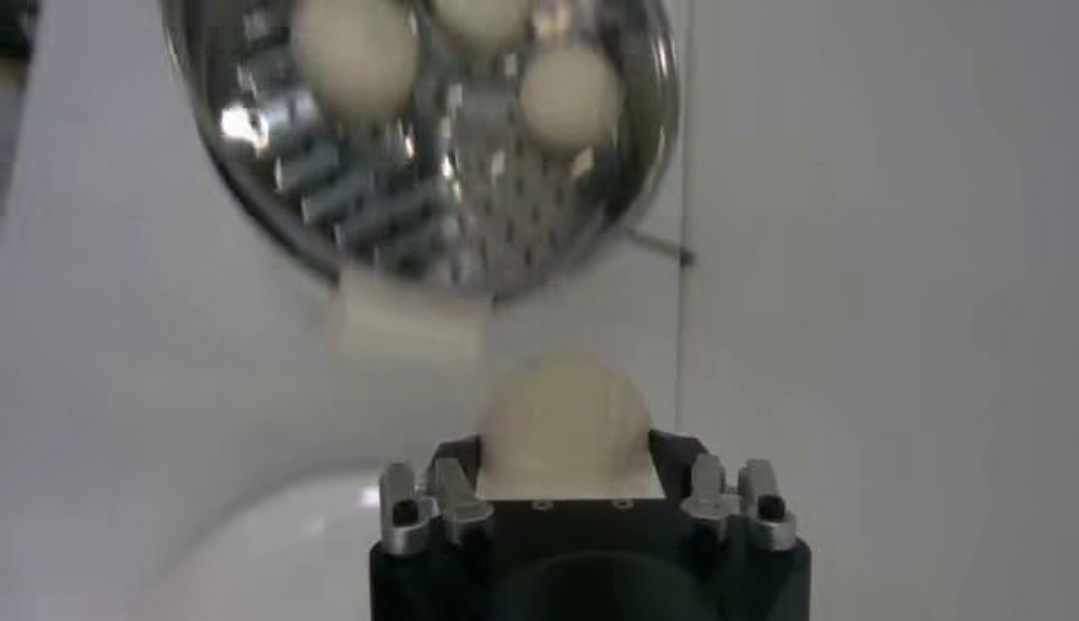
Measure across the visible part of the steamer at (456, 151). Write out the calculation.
Actual span ≈ 26.9 cm
Opposite edges: (208, 151), (671, 151)
Span in pixels = 671 - 208 = 463 px
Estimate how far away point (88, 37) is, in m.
0.43
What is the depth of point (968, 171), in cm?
57.7
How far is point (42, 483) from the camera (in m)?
0.40
